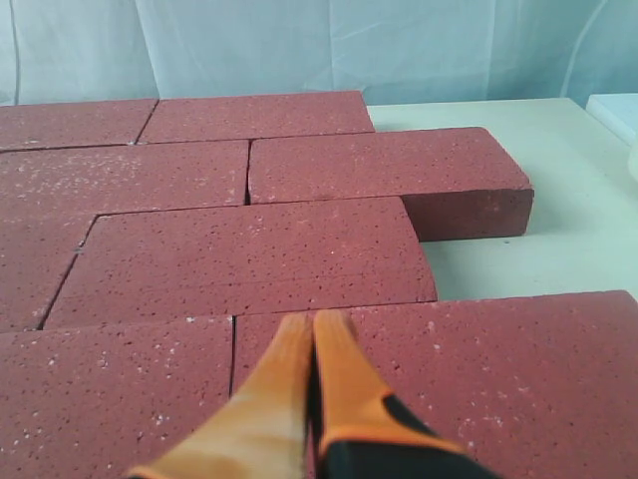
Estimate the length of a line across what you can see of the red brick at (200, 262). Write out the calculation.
Actual span ≈ 23.6 cm
Opposite edges: (71, 272), (421, 247)
Span in the image = √((421 − 71)² + (272 − 247)²) = 351 px
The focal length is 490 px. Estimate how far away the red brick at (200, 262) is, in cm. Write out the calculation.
Depth = focal length × actual span ÷ span in the image = 490 × 23.6 ÷ 351 = 32.9 cm
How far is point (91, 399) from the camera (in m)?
0.25
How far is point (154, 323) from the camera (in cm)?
28.8
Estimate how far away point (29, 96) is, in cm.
69.8
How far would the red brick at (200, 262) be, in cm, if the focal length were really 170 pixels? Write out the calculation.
Depth = focal length × actual span ÷ span in the image = 170 × 23.6 ÷ 351 = 11.4 cm
